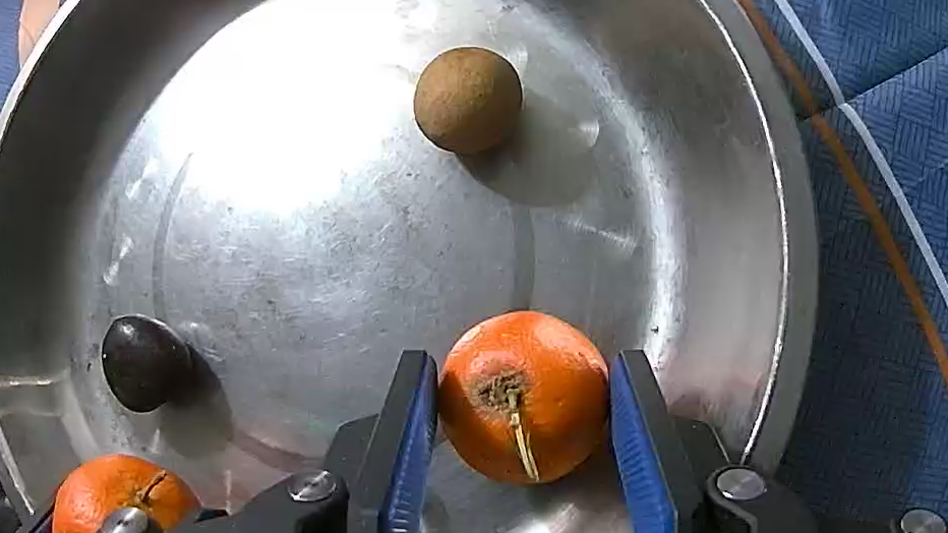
<question>In a pixel editor, which arrow, left or right, would you hold to drag a marker placed on the brown round fruit @ 465,104 over to the dark round fruit @ 149,365?
A) right
B) left</question>
<answer>B</answer>
<question>After turning the image 90 degrees clockwise, is the dark round fruit @ 149,365 above or below the brown round fruit @ 465,104?
A) above
B) below</question>
<answer>A</answer>
